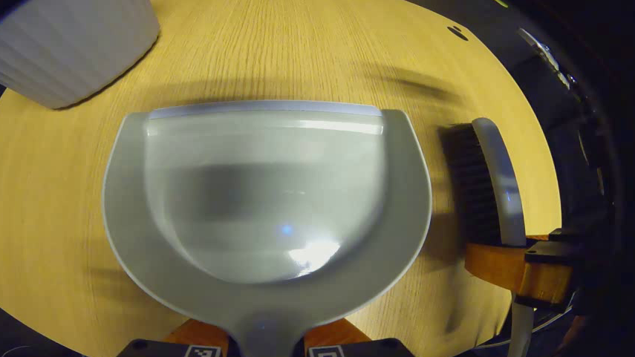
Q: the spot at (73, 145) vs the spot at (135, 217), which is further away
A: spot at (73, 145)
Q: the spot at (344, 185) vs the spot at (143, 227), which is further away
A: spot at (344, 185)
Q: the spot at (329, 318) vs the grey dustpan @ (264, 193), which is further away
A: grey dustpan @ (264, 193)
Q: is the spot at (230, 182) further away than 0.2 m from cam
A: Nope
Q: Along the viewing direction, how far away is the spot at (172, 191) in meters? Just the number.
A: 0.128
